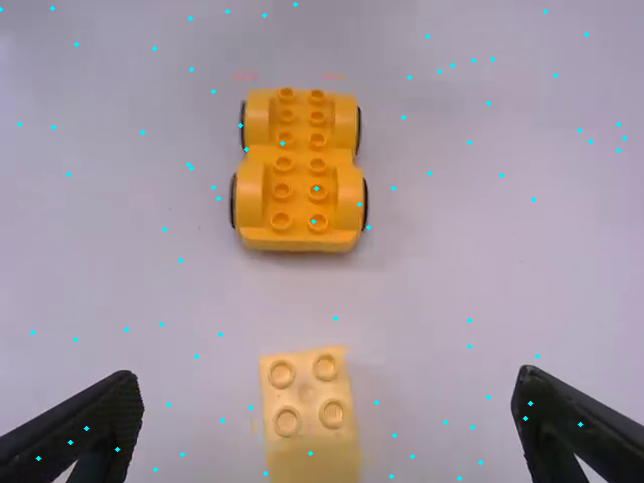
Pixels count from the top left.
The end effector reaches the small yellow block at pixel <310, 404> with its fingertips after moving 1cm to the left, 4cm down and 3cm forward.
